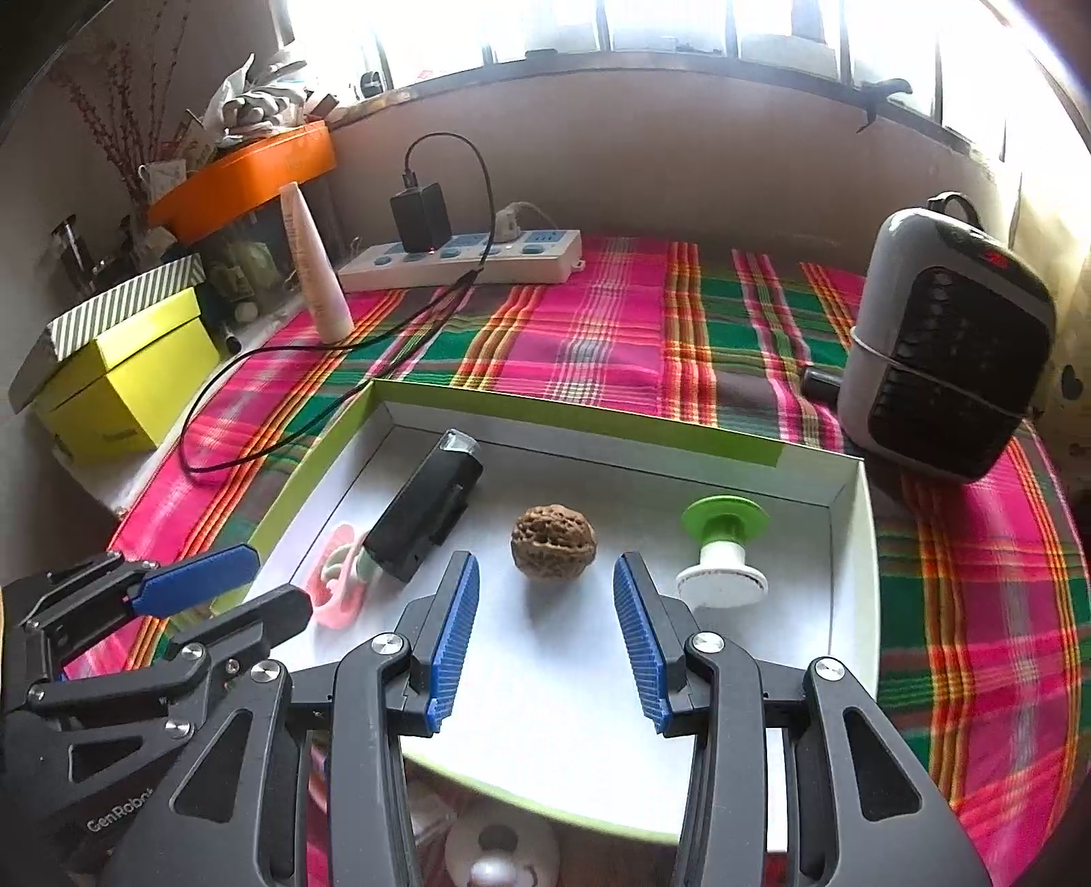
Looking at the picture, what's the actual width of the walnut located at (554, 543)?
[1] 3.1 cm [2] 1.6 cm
1
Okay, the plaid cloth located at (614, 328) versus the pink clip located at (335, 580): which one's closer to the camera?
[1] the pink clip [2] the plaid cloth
1
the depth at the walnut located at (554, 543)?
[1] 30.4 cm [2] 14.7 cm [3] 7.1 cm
2
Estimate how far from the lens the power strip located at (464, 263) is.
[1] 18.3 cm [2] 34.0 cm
2
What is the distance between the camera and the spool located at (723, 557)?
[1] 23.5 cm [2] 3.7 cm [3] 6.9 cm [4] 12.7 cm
4
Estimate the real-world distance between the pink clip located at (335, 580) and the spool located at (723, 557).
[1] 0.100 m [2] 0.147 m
2
